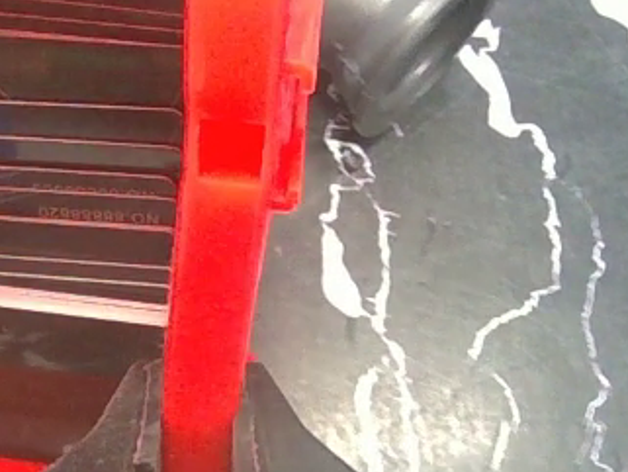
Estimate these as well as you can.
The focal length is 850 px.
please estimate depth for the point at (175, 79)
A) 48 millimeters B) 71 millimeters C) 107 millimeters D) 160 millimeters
D)
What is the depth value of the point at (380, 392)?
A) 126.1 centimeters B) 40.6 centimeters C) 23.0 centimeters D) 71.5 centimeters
C)
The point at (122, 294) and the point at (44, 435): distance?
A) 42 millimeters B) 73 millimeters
A)
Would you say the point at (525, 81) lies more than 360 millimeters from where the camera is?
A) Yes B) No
B)
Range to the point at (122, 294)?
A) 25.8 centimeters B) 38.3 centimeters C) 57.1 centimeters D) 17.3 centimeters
D)
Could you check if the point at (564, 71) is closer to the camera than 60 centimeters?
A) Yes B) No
A)
